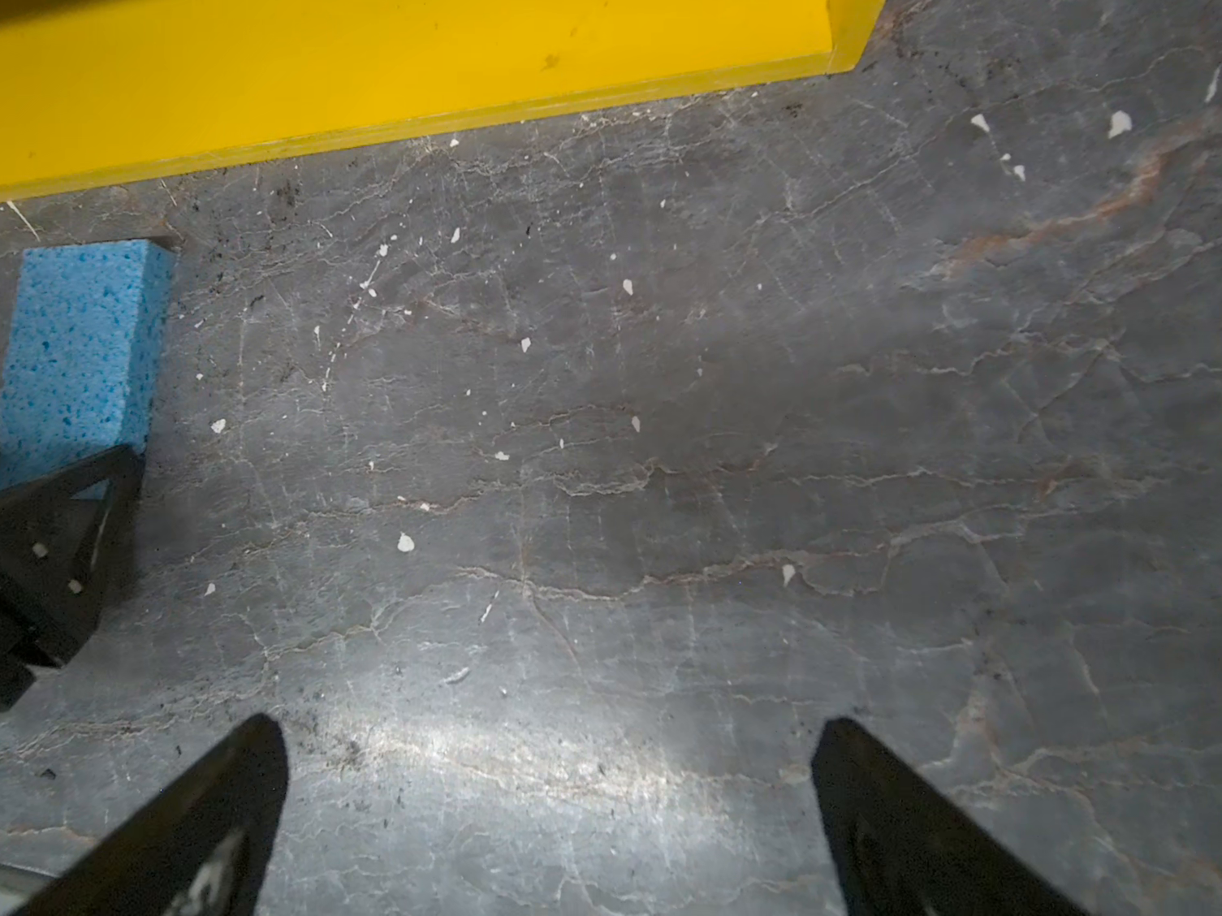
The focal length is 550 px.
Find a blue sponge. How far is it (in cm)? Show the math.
Location: (80, 369)
Edge pixels: (6, 356), (155, 378)
Size in the image = √((155 − 6)² + (378 − 356)²) = 151 px
Actual size ≈ 7.7 cm
Distance from the camera = focal length × actual size / size in the image = 550 × 7.7 / 151 = 28.0 cm
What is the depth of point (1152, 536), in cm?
19.1
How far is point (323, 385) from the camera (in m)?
0.26
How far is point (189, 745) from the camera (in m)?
0.24
